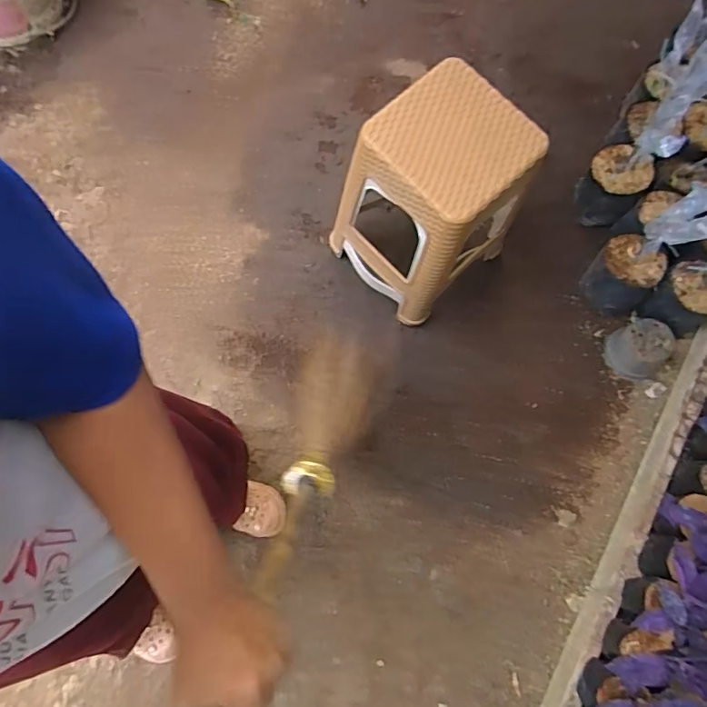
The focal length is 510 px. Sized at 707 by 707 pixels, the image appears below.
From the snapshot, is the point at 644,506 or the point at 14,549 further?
the point at 644,506

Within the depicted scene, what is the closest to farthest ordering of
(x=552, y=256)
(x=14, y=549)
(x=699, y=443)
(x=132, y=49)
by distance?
(x=14, y=549)
(x=699, y=443)
(x=552, y=256)
(x=132, y=49)

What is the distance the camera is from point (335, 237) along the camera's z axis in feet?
4.45

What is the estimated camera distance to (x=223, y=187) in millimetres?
1518

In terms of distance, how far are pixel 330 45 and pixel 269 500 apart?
140.2 centimetres

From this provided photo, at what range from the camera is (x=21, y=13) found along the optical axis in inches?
60.18

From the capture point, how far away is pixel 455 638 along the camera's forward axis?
3.844 feet

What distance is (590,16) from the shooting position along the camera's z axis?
1613 mm

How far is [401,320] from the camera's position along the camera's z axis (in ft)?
4.45

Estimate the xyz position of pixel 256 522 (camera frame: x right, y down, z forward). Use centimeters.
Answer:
(-22.4, 39.1, 117.9)

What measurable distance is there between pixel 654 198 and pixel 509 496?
82.7 centimetres

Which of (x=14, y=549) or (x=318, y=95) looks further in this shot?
(x=318, y=95)

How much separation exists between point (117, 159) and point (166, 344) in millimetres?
609

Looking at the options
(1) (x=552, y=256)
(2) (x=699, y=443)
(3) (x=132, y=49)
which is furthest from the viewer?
(3) (x=132, y=49)

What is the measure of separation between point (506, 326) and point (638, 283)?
0.34 meters

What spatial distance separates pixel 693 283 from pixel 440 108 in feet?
2.51

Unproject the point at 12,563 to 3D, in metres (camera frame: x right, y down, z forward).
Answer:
(-0.197, 0.121, 0.295)

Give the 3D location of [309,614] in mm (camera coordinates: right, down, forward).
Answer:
(-103, 609, 1189)

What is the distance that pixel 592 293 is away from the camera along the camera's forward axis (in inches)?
54.09

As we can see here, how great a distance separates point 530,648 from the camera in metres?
1.16

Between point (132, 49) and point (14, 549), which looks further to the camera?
point (132, 49)

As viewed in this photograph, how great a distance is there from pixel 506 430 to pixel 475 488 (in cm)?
17.4

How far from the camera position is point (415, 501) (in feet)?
4.09
